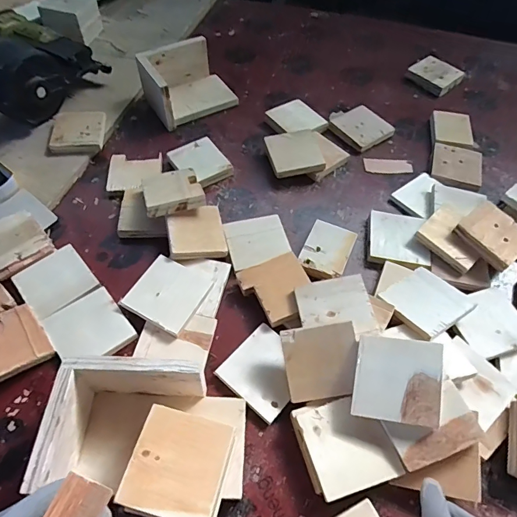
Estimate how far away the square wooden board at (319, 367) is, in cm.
48.1
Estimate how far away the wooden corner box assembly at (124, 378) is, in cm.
43.1
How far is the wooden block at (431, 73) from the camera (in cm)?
88.8
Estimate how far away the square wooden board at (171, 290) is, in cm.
55.4
